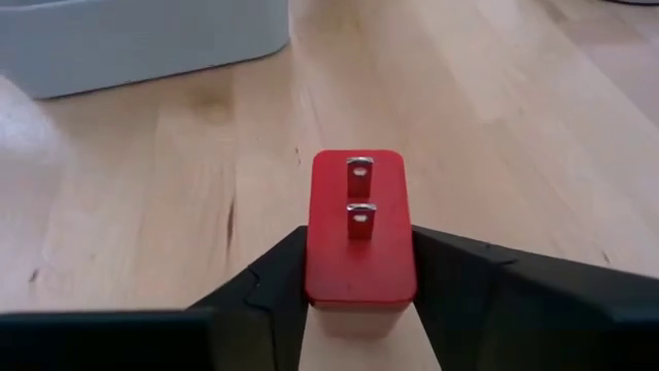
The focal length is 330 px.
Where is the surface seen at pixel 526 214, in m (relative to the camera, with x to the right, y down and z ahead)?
(0.095, 0.015, 0.160)

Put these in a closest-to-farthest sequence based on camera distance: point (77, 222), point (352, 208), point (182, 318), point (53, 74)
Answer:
1. point (182, 318)
2. point (352, 208)
3. point (77, 222)
4. point (53, 74)

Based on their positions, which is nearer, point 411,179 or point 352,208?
point 352,208

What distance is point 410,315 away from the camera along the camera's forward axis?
13.6 centimetres

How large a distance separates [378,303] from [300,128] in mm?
133

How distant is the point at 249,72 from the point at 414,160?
0.12m

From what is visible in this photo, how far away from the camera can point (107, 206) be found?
16.9 centimetres

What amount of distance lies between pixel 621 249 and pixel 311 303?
15.1 centimetres

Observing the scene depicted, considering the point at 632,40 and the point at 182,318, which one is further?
the point at 632,40

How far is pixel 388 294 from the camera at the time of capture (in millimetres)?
80

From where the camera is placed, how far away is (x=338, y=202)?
0.09 metres

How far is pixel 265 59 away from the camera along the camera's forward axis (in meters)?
0.23

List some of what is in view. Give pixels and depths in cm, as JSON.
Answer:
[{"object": "small red block", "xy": [359, 223], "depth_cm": 8.2}]

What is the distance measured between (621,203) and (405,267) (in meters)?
0.15

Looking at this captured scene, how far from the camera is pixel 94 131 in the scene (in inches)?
7.79

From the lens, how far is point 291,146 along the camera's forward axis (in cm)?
18.7

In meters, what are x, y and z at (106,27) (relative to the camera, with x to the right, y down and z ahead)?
(-0.121, -0.086, 0.181)

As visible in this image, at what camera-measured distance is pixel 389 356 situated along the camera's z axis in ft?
0.42
